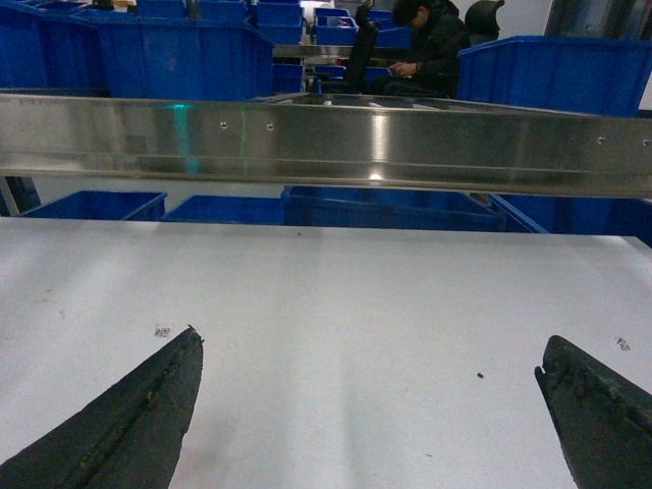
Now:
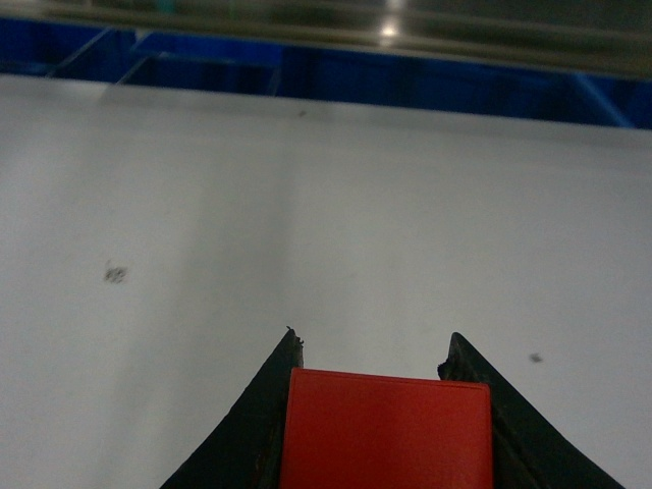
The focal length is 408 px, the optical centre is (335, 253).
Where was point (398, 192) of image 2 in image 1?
[372, 277]
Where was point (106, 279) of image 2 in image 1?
[156, 335]
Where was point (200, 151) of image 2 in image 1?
[225, 258]
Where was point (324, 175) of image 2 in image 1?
[316, 269]
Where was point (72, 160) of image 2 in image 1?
[133, 266]
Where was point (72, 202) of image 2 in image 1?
[132, 290]
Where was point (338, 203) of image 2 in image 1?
[327, 285]
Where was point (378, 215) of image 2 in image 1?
[357, 292]
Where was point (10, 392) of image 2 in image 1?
[84, 404]
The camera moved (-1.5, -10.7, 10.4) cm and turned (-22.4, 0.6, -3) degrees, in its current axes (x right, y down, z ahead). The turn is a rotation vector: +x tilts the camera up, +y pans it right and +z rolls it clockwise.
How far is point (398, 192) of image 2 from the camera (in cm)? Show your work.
Same point in image 1: (372, 277)
Lens distortion: small
Corrected for the turn = (372, 277) rotated by (22.4, -0.6, 3) degrees = (373, 114)
Disparity in y = 114 - 192 = -78 px
Pixels from centre = 114 - 253 = -139 px
Depth = (focal length * move down - pixels from centre * move ahead) / disparity = (408 * (-10.7) - (-139) * 10.4) / (-78) = (-4365.6 - (-1445.6)) / (-78) = -2920 / (-78) = 37.4 cm
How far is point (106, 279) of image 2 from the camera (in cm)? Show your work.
Same point in image 1: (156, 335)
Lens distortion: small
Corrected for the turn = (156, 335) rotated by (22.4, -0.6, 3) degrees = (150, 164)
Disparity in y = 164 - 279 = -115 px
Pixels from centre = 164 - 253 = -89 px
Depth = (focal length * move down - pixels from centre * move ahead) / disparity = (408 * (-10.7) - (-89) * 10.4) / (-115) = (-4365.6 - (-925.6)) / (-115) = -3440 / (-115) = 29.9 cm
